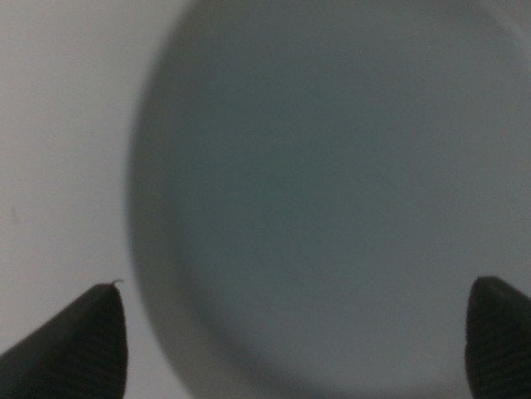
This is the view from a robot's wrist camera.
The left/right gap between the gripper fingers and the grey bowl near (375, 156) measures 3 centimetres to the right.
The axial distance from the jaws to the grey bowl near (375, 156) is 10 centimetres.
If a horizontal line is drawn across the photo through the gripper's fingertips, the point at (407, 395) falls below it.
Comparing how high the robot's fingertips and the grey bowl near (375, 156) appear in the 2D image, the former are lower.
